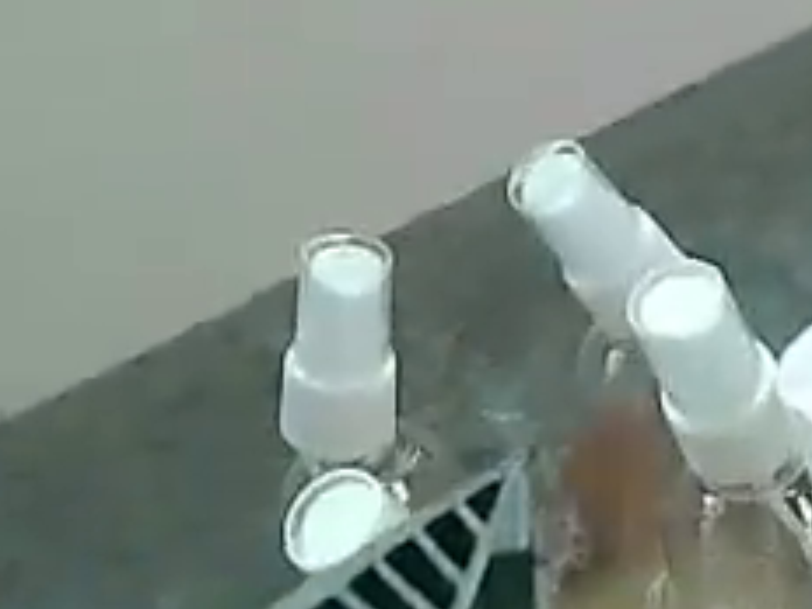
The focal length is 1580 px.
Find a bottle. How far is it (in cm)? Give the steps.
Location: (355, 467)
Endpoints: (280, 404), (396, 398)
Span in the image = sqrt((396 - 280)^2 + (404 - 398)^2) = 116 px
Actual span ≈ 2.2 cm
Distance from the camera = focal length * actual span / span in the image = 1580 * 2.2 / 116 = 30.0 cm
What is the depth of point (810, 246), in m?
0.47
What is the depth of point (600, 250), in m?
0.30
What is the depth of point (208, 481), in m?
0.45
